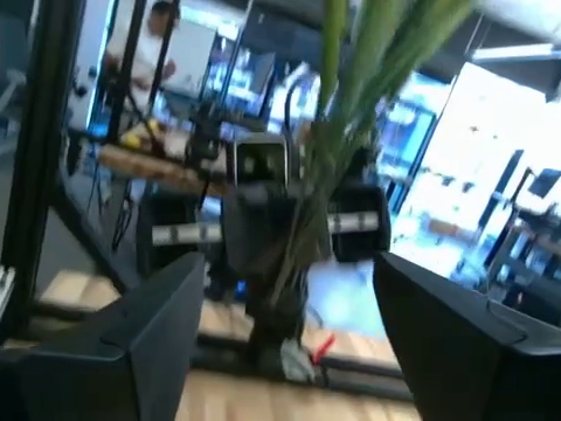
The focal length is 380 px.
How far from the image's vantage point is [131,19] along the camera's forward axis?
144.9 cm

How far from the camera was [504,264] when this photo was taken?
3695 mm

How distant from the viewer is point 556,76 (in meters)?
4.054

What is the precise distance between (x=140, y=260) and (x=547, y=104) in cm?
489.6

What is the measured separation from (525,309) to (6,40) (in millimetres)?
4637

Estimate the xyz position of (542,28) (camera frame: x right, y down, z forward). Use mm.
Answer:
(2503, -1737, 3695)

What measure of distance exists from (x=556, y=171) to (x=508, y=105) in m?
0.841

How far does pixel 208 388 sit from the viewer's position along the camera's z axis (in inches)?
21.28

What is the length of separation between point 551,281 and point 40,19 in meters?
3.850

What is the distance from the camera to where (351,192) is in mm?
290

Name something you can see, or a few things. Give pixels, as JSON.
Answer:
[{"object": "stems", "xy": [351, 81]}]

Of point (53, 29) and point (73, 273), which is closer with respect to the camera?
point (53, 29)

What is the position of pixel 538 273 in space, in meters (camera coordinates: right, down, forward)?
(2.236, 0.544, 3.383)

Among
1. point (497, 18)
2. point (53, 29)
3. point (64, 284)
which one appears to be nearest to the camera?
point (53, 29)

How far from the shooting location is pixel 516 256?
366.1cm

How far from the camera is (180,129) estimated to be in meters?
1.743

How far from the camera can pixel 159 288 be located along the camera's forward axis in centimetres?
7.9

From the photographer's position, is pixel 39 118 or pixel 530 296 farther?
pixel 530 296
